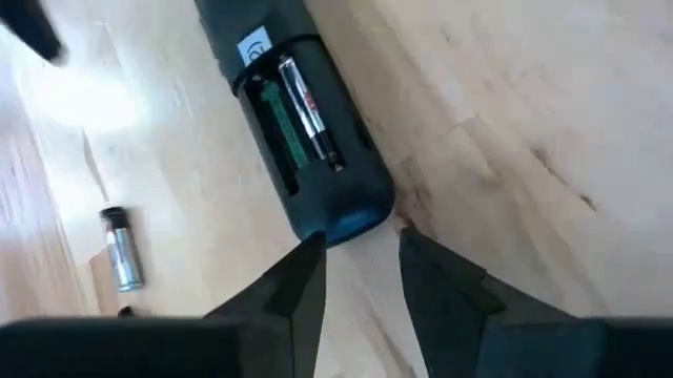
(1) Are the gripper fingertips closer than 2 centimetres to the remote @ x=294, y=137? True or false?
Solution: false
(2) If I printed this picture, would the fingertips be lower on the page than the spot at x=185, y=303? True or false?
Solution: false
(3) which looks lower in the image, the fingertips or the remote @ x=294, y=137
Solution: the fingertips
